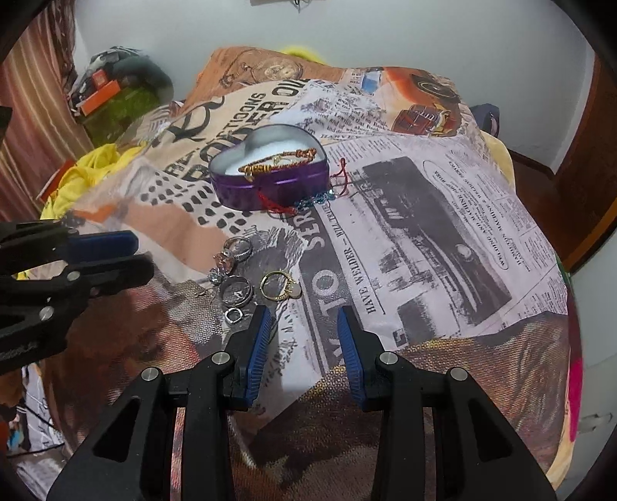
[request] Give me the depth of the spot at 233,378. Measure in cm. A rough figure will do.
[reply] Looks like 7 cm.
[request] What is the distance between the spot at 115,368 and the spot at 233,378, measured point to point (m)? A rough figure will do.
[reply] Looks like 0.09 m.
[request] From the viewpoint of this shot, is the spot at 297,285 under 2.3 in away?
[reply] Nope
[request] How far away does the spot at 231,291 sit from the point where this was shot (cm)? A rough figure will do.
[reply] I'd estimate 14 cm.
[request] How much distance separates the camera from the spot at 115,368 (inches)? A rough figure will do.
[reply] Estimated at 4 in.
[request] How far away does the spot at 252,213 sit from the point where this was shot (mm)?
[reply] That's 188 mm.
